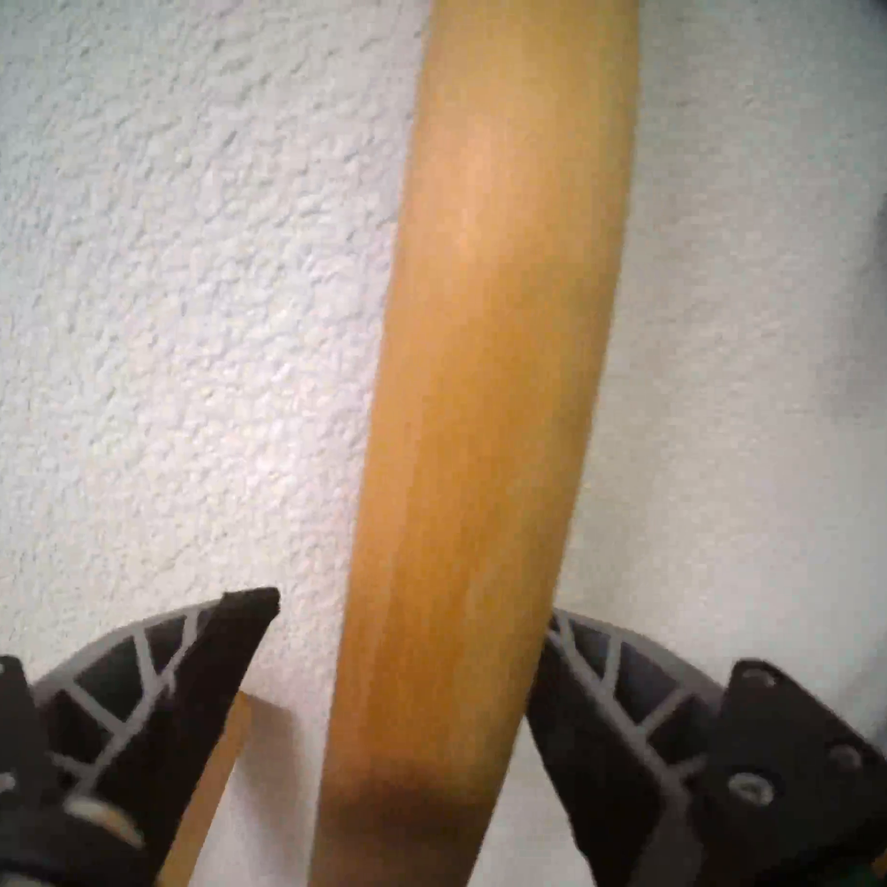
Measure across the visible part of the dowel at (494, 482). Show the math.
Physical size ≈ 2.8 cm
Endpoints: (365, 464), (577, 494)
Apparent size = √((577 - 365)² + (494 - 464)²) = 214 px
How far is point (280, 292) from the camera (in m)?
0.11
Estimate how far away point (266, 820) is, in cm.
20.9
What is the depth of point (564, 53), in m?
0.05
